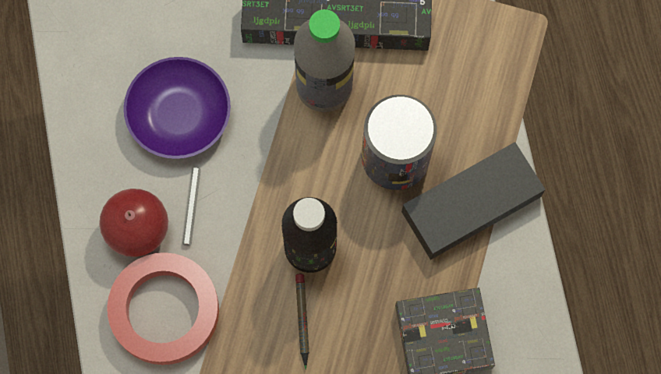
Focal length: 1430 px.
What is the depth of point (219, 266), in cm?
151.9
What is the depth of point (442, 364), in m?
1.465
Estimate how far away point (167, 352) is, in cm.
147.0
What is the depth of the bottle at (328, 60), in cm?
145.5
